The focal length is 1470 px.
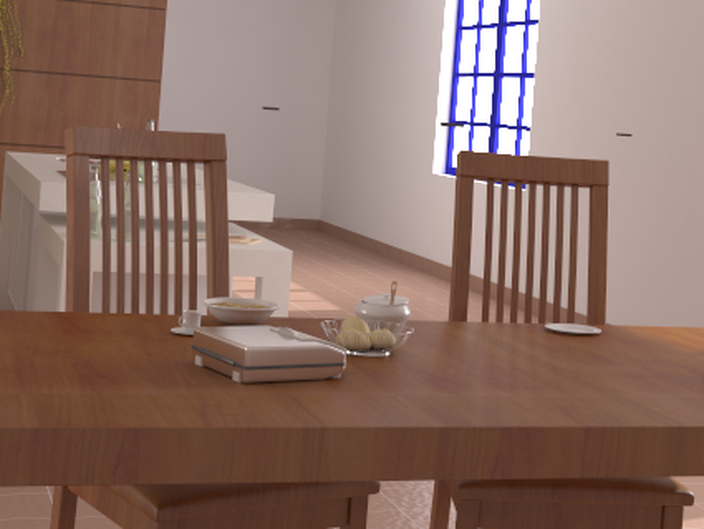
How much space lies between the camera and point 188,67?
13.0 metres

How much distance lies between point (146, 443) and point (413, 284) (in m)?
8.03

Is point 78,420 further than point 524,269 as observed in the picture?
No

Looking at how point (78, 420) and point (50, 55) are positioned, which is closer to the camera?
point (78, 420)

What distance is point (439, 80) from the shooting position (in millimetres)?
10460

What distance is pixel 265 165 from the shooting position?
43.5ft

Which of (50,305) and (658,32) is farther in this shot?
(658,32)

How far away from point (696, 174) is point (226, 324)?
4715 mm

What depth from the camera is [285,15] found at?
1313 centimetres

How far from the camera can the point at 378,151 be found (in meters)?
11.8

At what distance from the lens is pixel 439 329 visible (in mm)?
2723

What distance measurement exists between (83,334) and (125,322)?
15 centimetres

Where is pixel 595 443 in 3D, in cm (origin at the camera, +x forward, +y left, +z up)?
(194, -32, -23)

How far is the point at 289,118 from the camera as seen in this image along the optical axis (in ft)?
43.5

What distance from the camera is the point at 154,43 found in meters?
8.17

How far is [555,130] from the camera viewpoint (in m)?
8.50

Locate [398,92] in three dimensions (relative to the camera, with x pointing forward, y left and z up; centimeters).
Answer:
(1138, -36, 134)

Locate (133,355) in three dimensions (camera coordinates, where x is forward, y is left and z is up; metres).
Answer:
(2.24, 0.32, -0.13)

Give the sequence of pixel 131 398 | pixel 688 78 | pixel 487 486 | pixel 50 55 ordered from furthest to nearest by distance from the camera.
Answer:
pixel 50 55, pixel 688 78, pixel 487 486, pixel 131 398

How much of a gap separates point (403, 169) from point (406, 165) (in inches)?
3.3

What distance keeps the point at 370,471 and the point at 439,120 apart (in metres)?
8.75

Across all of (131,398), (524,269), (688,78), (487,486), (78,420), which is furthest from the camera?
(524,269)

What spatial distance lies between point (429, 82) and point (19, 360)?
8710mm
